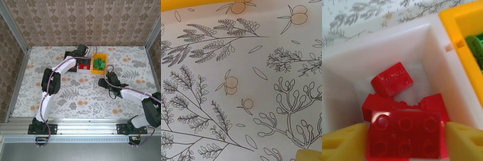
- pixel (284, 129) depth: 15.0 cm
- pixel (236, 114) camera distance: 16.1 cm
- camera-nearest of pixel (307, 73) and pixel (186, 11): pixel (307, 73)
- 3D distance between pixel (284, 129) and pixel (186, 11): 12.7 cm
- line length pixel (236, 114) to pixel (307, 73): 5.6 cm
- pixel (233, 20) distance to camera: 17.7 cm
